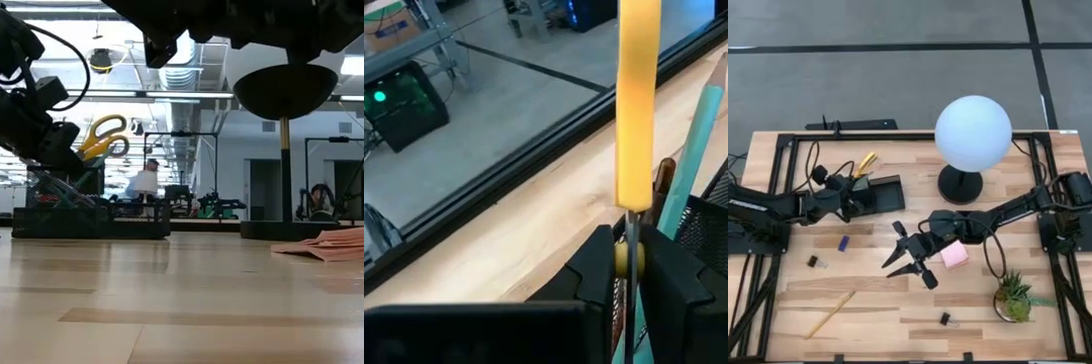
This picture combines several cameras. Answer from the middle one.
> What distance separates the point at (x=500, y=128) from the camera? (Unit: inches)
83.7 in.
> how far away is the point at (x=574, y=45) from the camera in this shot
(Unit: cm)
246.8 cm.
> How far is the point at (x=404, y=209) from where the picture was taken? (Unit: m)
1.966 m.
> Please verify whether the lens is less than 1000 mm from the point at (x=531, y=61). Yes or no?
No.
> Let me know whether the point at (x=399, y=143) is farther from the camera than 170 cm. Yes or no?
Yes.
